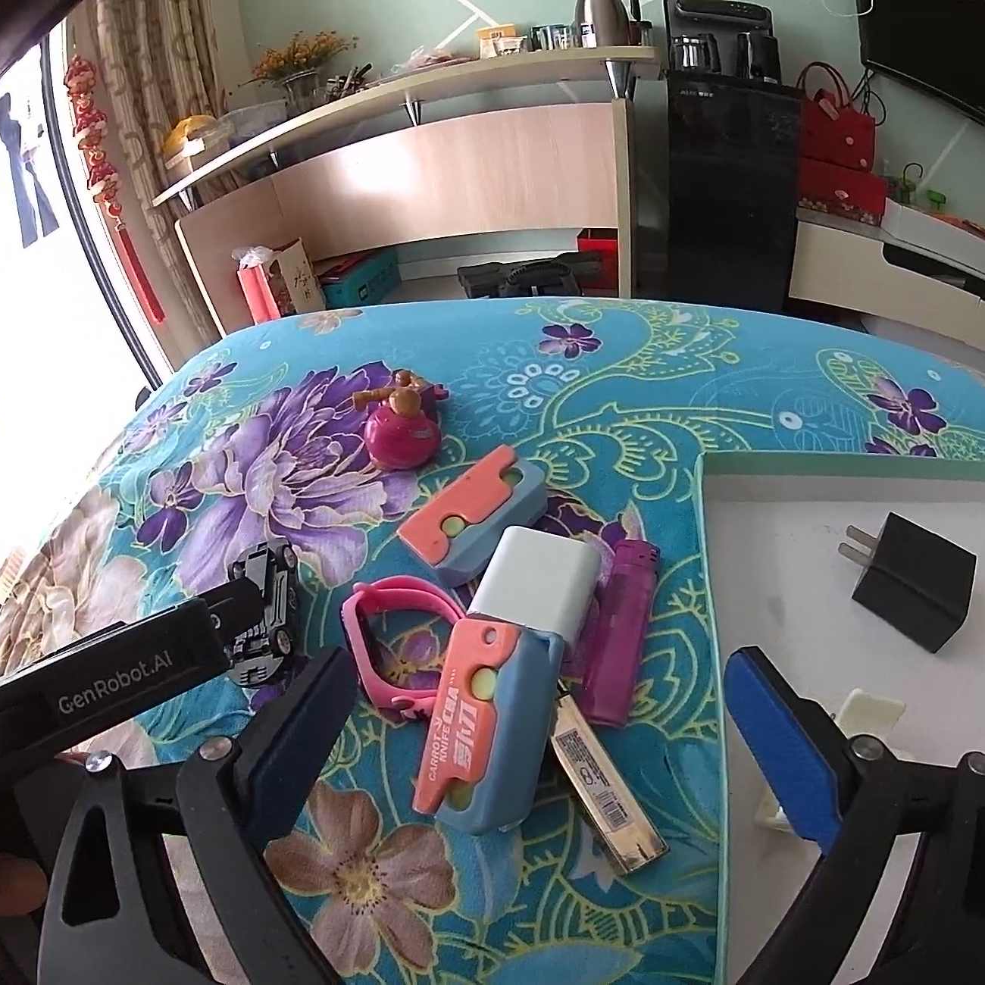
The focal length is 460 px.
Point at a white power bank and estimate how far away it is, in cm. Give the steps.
Location: (540, 580)
Edge pixels: (488, 565), (590, 599)
Apparent size = sqrt((590 - 488)^2 + (599 - 565)^2) = 108 px
Real size ≈ 4.2 cm
Distance from the camera = focal length * real size / apparent size = 460 * 4.2 / 108 = 17.9 cm
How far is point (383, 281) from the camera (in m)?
1.48
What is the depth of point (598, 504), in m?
0.23
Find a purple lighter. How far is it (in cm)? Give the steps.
Location: (620, 630)
Edge pixels: (596, 626), (645, 638)
Apparent size = sqrt((645 - 596)^2 + (638 - 626)^2) = 50 px
Real size ≈ 2.0 cm
Distance from the camera = focal length * real size / apparent size = 460 * 2.0 / 50 = 18.4 cm
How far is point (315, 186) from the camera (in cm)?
113.9
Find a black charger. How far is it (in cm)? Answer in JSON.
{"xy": [915, 583], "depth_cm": 13.9}
